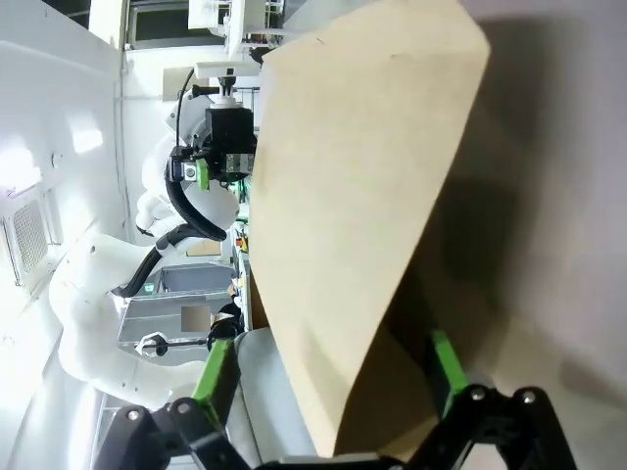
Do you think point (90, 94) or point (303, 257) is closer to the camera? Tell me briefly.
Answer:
Between point (90, 94) and point (303, 257), the one that comes first in depth is point (303, 257).
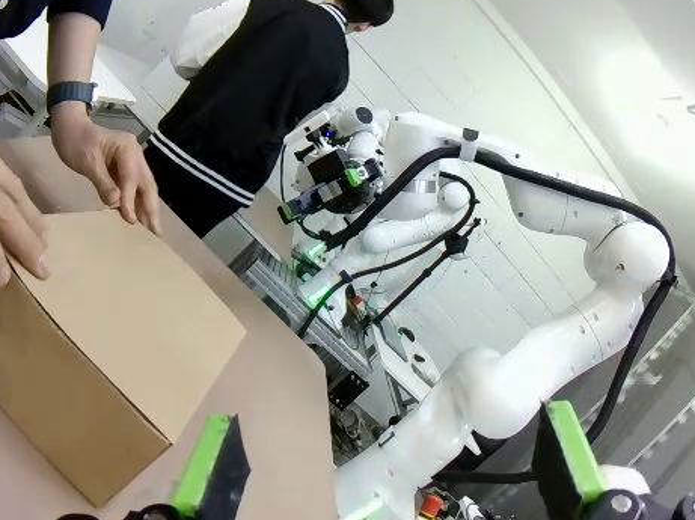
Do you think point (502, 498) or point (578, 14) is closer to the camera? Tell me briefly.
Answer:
Between point (502, 498) and point (578, 14), the one that comes first in depth is point (578, 14).
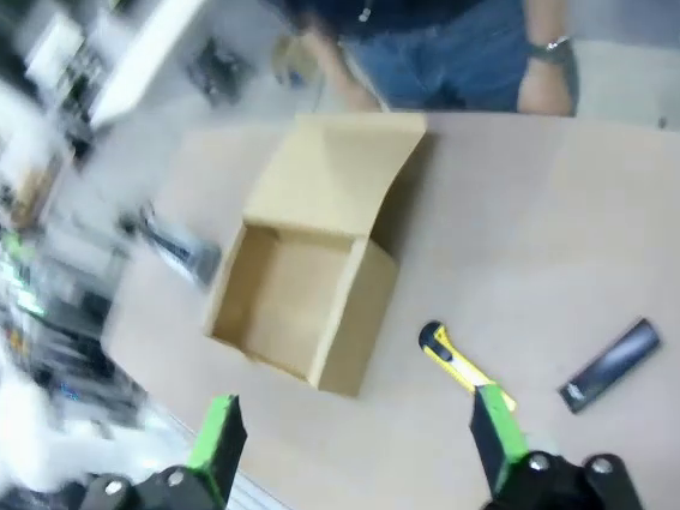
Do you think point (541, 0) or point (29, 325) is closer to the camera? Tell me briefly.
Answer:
Between point (541, 0) and point (29, 325), the one that comes first in depth is point (541, 0).
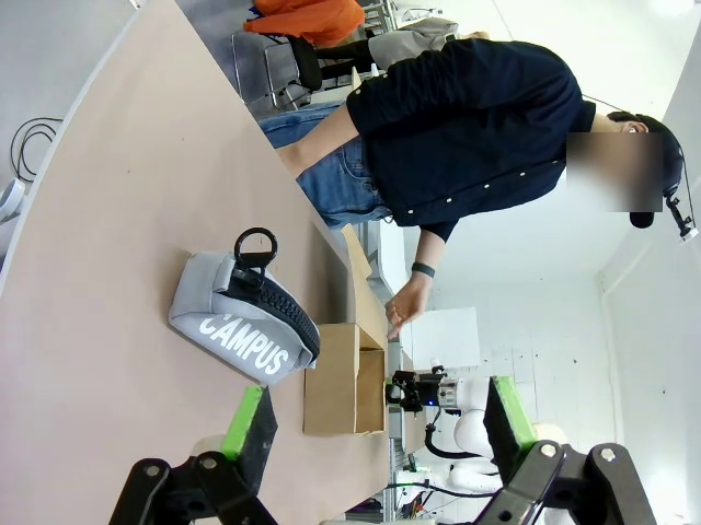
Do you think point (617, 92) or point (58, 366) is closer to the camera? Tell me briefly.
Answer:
Between point (617, 92) and point (58, 366), the one that comes first in depth is point (58, 366).
